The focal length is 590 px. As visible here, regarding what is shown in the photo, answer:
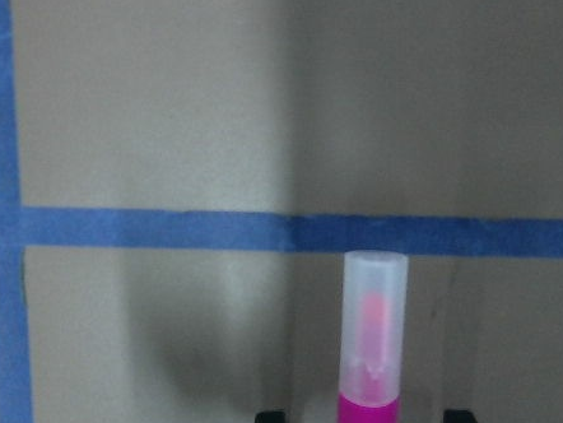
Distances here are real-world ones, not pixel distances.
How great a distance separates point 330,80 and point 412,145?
26mm

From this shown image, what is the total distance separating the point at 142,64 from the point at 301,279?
67 mm

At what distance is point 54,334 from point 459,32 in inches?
5.08

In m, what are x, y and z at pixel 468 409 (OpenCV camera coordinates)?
(0.050, 0.053, 0.153)

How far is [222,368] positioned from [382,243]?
2.13 inches

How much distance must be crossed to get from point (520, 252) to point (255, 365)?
75mm

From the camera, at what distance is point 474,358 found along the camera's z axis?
0.152 metres

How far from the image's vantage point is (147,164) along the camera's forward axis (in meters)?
0.152

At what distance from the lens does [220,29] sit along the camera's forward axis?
147 millimetres

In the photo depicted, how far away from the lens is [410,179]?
147mm

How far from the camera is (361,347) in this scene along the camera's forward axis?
5.68 inches

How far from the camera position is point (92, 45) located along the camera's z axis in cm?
14.9

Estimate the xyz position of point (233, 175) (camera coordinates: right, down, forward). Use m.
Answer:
(-0.012, -0.009, 0.151)

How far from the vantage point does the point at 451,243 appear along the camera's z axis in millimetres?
149

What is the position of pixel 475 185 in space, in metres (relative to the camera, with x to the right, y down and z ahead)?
(0.049, -0.007, 0.146)

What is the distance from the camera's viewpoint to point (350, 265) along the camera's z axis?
14.6cm

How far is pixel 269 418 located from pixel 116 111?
87 millimetres

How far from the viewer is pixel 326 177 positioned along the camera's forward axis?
149 mm
